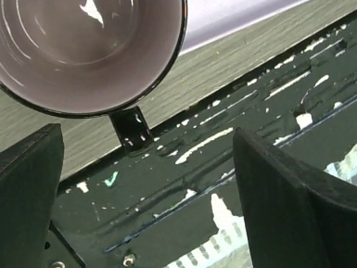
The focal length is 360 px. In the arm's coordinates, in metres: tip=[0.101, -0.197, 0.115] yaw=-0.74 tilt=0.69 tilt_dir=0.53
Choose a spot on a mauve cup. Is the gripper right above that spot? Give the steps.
Mauve cup: at (73, 2)
Spot straight below the gripper: (113, 83)
Error right in the image ≈ -0.025 m
Error up in the image ≈ 0.053 m
Image right, in the arm's axes = (cos(yaw), sin(yaw)) = (cos(-0.74), sin(-0.74)) = (0.738, -0.674)
Image up, in the arm's axes = (-sin(yaw), cos(yaw)) = (0.674, 0.738)
Move = error right * image right + error up * image up = -0.025 * (0.738, -0.674) + 0.053 * (0.674, 0.738) = (0.017, 0.056) m
New position = tip + move = (0.101, -0.197) + (0.017, 0.056) = (0.118, -0.141) m
Length of the move = sqrt(0.017^2 + 0.056^2) = 0.059 m
Lined up (within 0.02 m)? 0.059 >= 0.02, so no
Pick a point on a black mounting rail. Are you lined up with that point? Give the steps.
Black mounting rail: at (272, 128)
Spot straight below the gripper: (113, 83)
Error right in the image ≈ 0.123 m
Error up in the image ≈ -0.040 m
Image right, in the arm's axes = (cos(yaw), sin(yaw)) = (cos(-0.74), sin(-0.74)) = (0.738, -0.674)
Image up, in the arm's axes = (-sin(yaw), cos(yaw)) = (0.674, 0.738)
Move = error right * image right + error up * image up = 0.123 * (0.738, -0.674) + (-0.040) * (0.674, 0.738) = (0.064, -0.112) m
New position = tip + move = (0.101, -0.197) + (0.064, -0.112) = (0.165, -0.309) m
Length of the move = sqrt(0.064^2 + (-0.112)^2) = 0.129 m
Lined up (within 0.02 m)? 0.129 >= 0.02, so no
